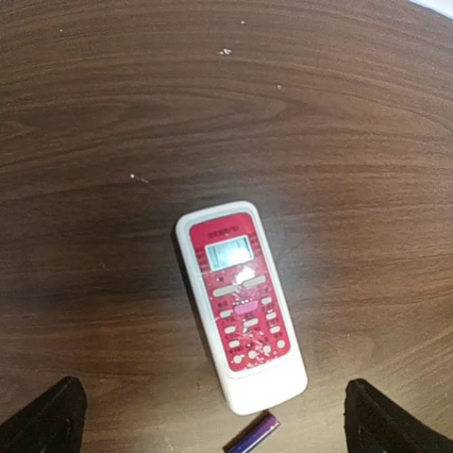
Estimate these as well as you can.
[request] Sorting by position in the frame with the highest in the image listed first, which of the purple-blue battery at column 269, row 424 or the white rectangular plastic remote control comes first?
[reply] the white rectangular plastic remote control
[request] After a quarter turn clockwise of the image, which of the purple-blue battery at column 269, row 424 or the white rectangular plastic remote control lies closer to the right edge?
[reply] the white rectangular plastic remote control
